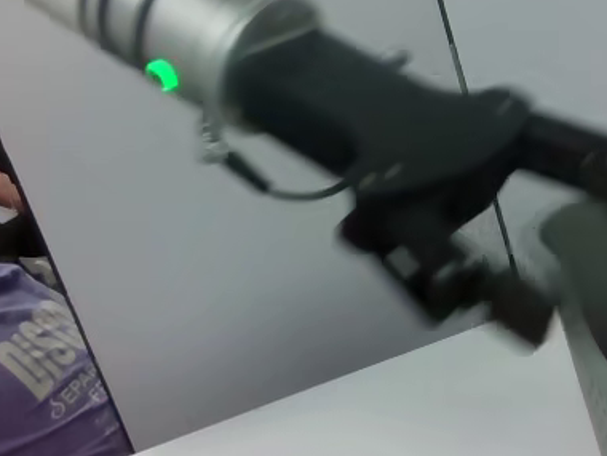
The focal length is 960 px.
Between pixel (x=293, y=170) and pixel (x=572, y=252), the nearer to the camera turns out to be pixel (x=572, y=252).
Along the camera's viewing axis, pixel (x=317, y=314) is 34.8 inches out.
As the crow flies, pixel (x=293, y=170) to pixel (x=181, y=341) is 7.4 inches.
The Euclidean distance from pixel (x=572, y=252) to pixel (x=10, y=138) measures 20.1 inches.
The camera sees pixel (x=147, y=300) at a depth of 34.3 inches.
